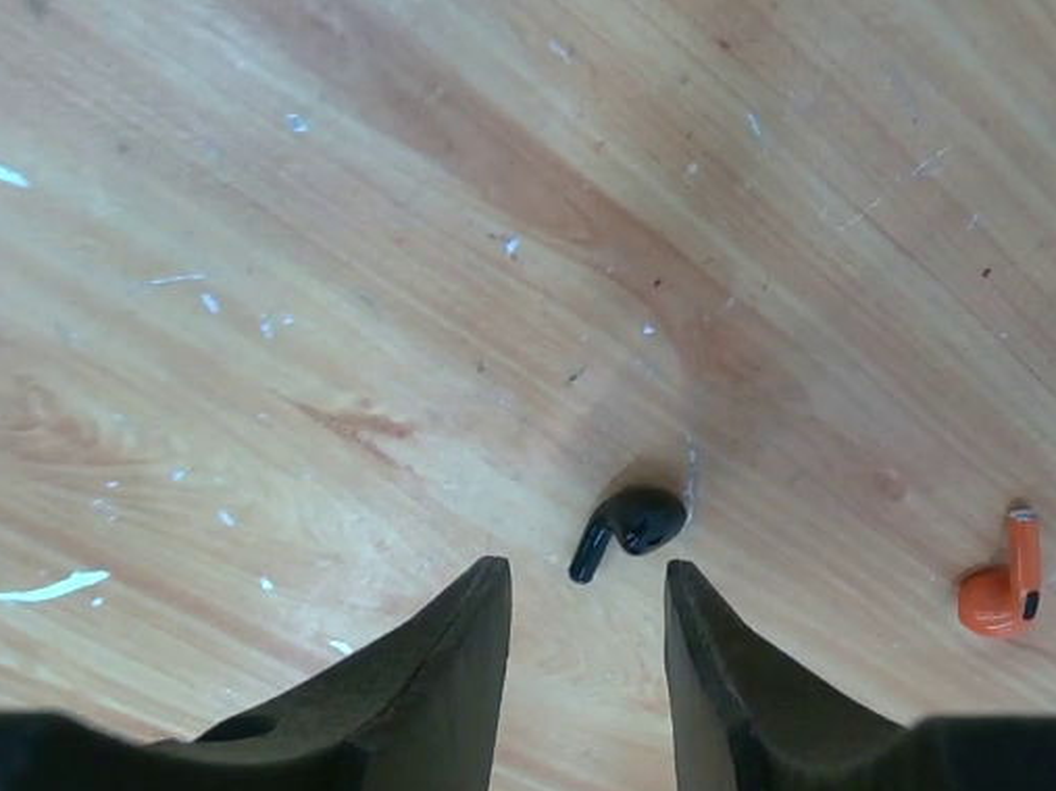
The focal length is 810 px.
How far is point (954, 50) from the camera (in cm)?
12.3
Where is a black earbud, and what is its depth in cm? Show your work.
Location: (642, 517)
Edge pixels: (577, 549), (681, 499)
Apparent size = √((681 - 577)² + (549 - 499)²) = 115 px
Actual size ≈ 2.6 cm
Depth = focal length × actual size / apparent size = 810 × 2.6 / 115 = 18.3 cm
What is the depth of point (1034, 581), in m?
0.174
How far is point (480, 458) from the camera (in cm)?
17.2
